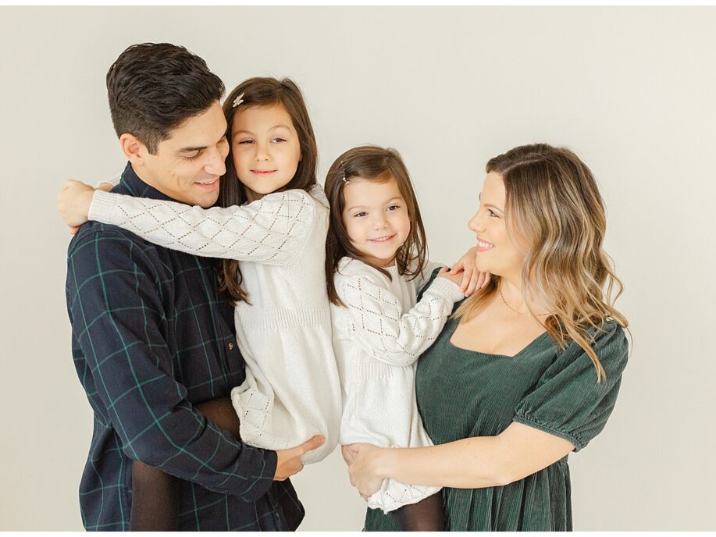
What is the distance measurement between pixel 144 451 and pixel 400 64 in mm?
2187

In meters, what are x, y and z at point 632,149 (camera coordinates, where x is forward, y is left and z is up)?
(3.46, -1.15, 0.50)

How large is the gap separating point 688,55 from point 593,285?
5.78 feet

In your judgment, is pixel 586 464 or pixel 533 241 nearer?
pixel 533 241

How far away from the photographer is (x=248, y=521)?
2198 millimetres

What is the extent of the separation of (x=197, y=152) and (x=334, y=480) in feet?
7.21

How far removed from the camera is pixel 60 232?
3.49m

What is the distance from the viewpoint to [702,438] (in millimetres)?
3647

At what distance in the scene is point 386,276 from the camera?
7.71 feet

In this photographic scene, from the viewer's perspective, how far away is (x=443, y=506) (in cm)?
224

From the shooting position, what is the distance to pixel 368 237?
2.32 meters

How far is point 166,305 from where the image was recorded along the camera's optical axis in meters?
2.01

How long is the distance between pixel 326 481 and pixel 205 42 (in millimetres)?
2046

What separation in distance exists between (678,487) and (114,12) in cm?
319

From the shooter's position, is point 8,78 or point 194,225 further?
point 8,78

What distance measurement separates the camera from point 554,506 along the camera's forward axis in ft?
7.43

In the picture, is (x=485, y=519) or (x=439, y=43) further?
(x=439, y=43)

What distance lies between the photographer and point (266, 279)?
2.18 metres

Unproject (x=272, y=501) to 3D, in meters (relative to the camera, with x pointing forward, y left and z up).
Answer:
(2.26, 0.24, -0.65)

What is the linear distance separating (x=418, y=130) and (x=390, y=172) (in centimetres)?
121

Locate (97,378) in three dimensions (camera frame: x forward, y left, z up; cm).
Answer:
(189, 60, -26)
